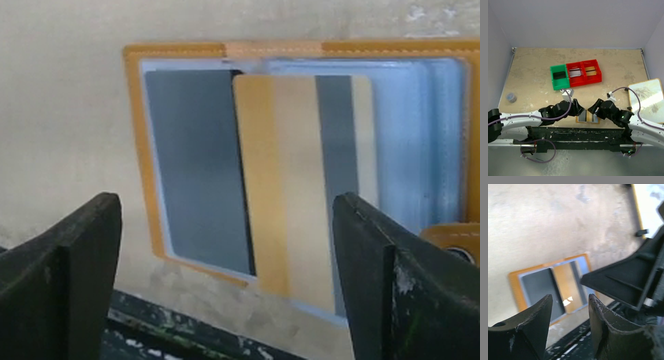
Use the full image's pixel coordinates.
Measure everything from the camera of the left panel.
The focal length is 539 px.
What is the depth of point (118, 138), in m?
0.267
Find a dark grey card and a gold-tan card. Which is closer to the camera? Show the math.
Dark grey card: pixel (195, 169), depth ≈ 22.5 cm
Gold-tan card: pixel (279, 189), depth ≈ 19.3 cm
Comparison: 19.3 < 22.5
Closer: gold-tan card
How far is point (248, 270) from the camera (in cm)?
22.1
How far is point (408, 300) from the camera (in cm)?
9.0
